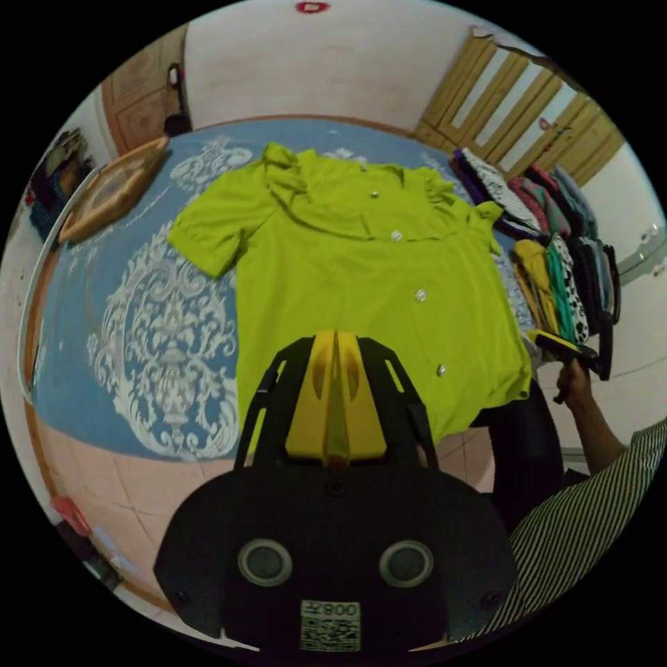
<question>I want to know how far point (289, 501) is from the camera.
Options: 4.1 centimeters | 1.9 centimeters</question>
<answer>4.1 centimeters</answer>
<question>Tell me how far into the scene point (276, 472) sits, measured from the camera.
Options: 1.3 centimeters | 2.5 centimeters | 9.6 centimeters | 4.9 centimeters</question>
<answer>4.9 centimeters</answer>
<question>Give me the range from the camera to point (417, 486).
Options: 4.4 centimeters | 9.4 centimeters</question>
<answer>4.4 centimeters</answer>
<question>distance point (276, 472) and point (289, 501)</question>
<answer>1.0 centimeters</answer>
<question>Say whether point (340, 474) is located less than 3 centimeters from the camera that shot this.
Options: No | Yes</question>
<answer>No</answer>
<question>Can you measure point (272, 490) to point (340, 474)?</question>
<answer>2.1 centimeters</answer>
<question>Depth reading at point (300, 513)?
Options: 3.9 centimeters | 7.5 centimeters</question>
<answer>3.9 centimeters</answer>
